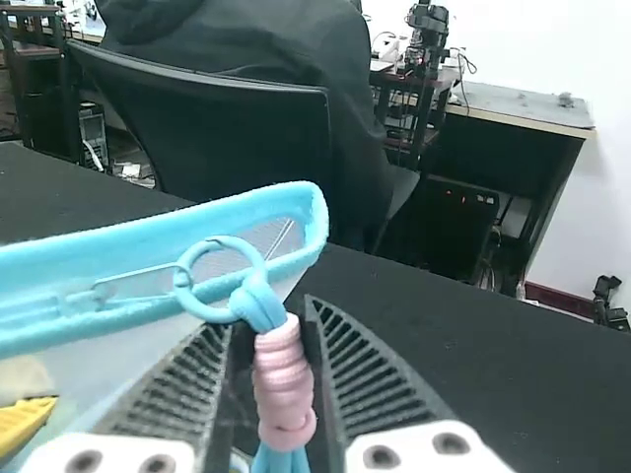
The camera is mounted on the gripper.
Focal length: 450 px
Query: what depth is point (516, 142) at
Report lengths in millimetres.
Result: 1426 millimetres
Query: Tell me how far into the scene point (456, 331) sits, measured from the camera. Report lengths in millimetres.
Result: 366 millimetres
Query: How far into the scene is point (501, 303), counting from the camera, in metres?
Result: 0.40 metres
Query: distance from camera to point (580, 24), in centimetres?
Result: 136 centimetres
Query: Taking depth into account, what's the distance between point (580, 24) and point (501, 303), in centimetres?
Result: 135 centimetres
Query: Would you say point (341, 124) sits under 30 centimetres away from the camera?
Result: Nope
